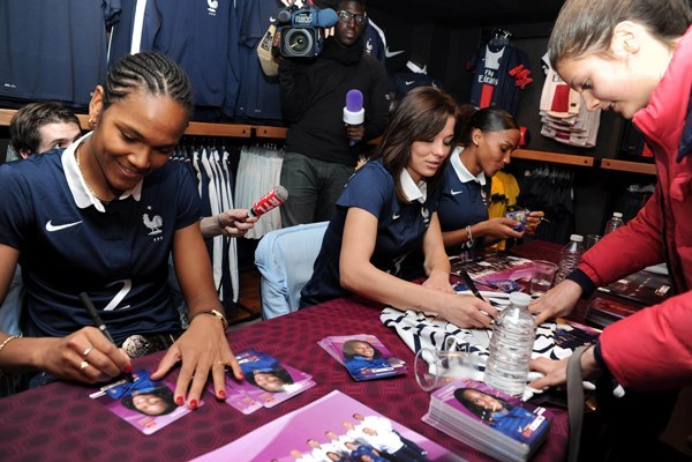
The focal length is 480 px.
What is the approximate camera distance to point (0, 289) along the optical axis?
110 cm

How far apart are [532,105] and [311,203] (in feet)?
10.1

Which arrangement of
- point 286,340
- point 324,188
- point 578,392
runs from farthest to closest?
point 324,188 → point 286,340 → point 578,392

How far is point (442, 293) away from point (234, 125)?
7.88ft

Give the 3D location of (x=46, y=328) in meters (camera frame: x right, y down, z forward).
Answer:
(-0.80, 0.26, 1.29)

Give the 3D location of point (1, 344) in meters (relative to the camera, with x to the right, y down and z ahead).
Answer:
(-0.70, 0.23, 0.97)

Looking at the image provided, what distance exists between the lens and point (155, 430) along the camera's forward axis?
30.2 inches

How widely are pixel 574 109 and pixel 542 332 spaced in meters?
3.91

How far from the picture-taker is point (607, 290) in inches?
70.9

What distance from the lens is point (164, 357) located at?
968 millimetres

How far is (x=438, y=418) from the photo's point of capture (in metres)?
0.85

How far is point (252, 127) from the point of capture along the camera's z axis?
340 cm

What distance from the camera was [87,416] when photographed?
2.57ft

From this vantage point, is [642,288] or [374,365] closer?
[374,365]

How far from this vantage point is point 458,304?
127 centimetres

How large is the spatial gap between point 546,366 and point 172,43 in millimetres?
2807

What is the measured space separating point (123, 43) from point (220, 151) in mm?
938

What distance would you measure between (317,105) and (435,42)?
8.60 feet

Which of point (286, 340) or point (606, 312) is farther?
point (606, 312)

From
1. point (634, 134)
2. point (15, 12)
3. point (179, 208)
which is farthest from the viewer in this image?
point (634, 134)

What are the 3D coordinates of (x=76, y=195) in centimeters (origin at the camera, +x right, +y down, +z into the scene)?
(-68, -9, 121)

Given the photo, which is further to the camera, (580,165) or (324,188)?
(580,165)

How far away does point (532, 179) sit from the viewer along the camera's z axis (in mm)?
4891
